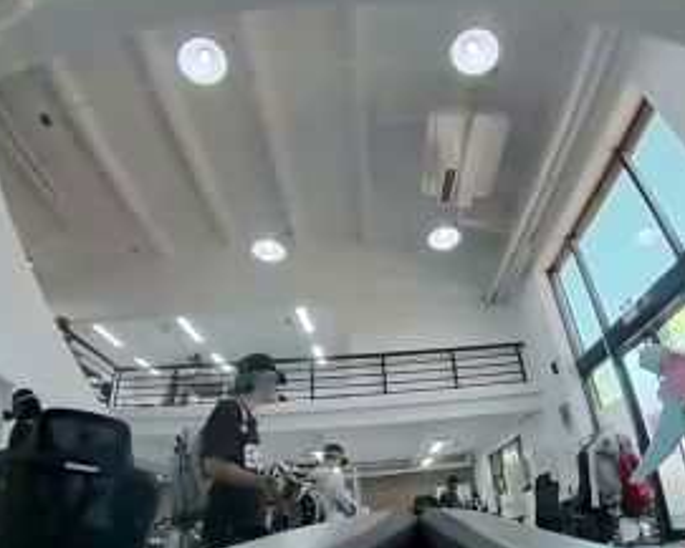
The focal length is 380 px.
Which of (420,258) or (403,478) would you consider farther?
(420,258)

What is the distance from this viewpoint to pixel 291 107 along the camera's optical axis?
572.8 centimetres

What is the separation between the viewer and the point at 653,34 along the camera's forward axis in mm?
1148

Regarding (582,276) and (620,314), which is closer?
(620,314)

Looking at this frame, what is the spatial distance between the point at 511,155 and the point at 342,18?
3.238 meters

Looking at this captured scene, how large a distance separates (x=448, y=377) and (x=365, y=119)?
4546mm

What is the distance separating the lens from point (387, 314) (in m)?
7.134

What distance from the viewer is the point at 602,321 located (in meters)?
4.424

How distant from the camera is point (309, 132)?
239.28 inches

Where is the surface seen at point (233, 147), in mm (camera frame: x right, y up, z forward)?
(-1875, 2167, 6515)

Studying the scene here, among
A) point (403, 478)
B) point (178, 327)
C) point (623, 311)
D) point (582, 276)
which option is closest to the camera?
point (623, 311)

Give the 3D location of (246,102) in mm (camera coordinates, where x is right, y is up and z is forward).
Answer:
(-1528, 2677, 5839)

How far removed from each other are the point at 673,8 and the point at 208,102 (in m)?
6.048

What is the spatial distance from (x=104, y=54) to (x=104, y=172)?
82.86 inches

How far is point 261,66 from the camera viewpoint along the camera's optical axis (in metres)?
5.136

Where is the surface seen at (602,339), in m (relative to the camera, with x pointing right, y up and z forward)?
(3.502, -0.825, 4.343)

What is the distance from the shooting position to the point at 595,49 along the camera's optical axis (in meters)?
3.359

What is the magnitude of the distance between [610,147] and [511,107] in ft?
5.372

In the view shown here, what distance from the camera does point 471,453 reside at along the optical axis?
6.704 meters

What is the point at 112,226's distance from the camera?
24.718 feet

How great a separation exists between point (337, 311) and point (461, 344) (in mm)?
2420

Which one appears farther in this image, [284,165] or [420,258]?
[420,258]

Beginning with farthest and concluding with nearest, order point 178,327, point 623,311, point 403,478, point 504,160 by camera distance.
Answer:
point 178,327 > point 403,478 > point 504,160 > point 623,311
